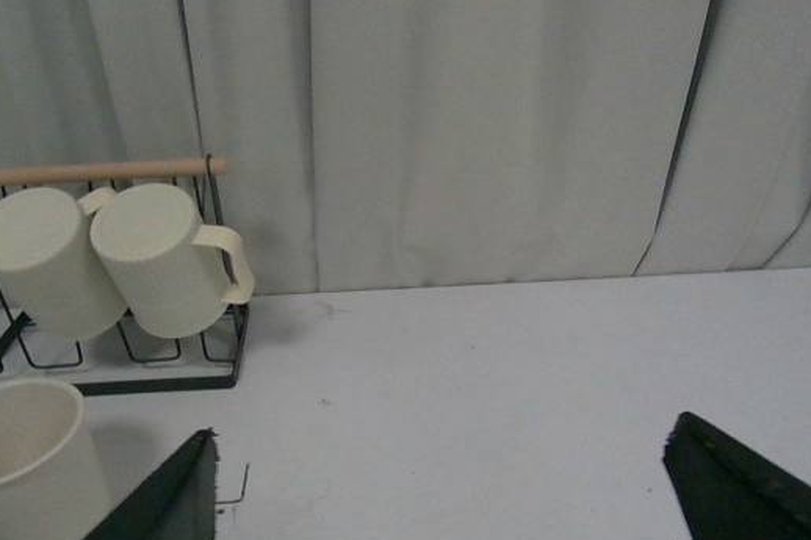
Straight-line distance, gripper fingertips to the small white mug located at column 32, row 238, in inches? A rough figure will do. roughly 16 inches
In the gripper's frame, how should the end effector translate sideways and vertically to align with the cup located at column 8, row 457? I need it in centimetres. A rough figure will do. left 24 centimetres and down 22 centimetres
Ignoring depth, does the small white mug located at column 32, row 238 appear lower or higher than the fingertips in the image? higher
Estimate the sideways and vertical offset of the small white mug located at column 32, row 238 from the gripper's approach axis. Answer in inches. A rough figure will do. left 9 inches and down 4 inches
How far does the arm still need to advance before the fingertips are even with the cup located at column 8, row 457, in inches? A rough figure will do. roughly 9 inches
